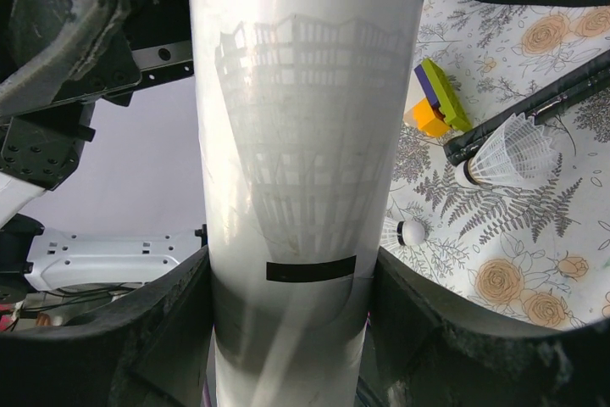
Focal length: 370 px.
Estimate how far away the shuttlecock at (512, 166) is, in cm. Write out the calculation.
Real size ≈ 5.3 cm
Opposite edges: (487, 140), (532, 187)
Size in pixels = sqrt((532 - 487)^2 + (187 - 140)^2) = 65 px
Distance from the camera = focal length * real size / size in pixels = 370 * 5.3 / 65 = 30.2 cm
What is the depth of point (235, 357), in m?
0.115
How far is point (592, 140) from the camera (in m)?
0.289
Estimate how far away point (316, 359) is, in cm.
10.8
